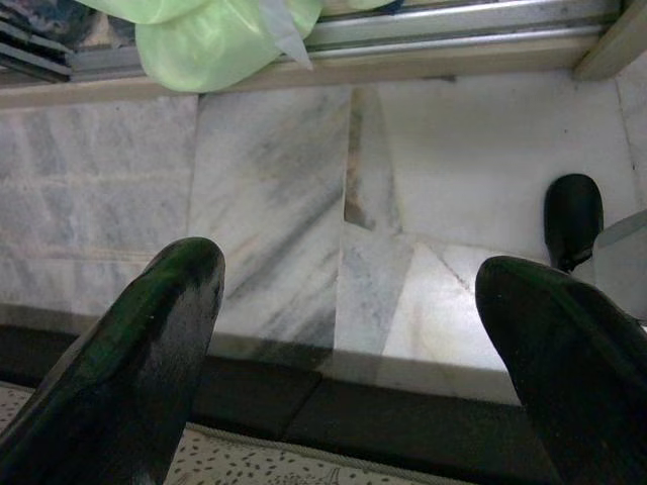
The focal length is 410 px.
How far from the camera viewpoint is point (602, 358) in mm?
62

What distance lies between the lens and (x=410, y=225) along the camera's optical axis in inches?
24.95

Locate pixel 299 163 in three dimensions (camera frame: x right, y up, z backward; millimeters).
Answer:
(-45, 130, -680)

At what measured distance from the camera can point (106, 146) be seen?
2.545 feet

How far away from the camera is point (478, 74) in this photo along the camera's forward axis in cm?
58.4

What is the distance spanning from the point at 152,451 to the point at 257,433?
1.431 feet

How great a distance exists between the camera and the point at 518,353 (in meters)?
0.08

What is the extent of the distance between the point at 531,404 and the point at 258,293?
0.66 m

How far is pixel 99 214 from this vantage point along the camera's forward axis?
0.79 meters

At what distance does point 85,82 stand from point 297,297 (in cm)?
52.1

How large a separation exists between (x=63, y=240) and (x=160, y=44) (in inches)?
21.70

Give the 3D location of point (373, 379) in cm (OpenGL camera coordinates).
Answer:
(7.5, -22.2, -66.7)

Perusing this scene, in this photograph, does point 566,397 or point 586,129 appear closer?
point 566,397

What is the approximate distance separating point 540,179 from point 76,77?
2.532 ft

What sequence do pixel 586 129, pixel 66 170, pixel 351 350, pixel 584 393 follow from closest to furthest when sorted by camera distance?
1. pixel 584 393
2. pixel 586 129
3. pixel 351 350
4. pixel 66 170

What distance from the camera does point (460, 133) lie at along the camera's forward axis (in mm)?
604

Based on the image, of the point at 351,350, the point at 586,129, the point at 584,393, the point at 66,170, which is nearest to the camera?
the point at 584,393

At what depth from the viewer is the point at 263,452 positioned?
1.383 feet

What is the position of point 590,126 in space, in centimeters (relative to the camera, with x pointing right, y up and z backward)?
(36.0, 15.8, -55.9)

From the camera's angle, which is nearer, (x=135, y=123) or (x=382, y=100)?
(x=382, y=100)

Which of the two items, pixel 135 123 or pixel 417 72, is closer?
pixel 417 72

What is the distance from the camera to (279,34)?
17.77 inches

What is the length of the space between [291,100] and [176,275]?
2.097ft
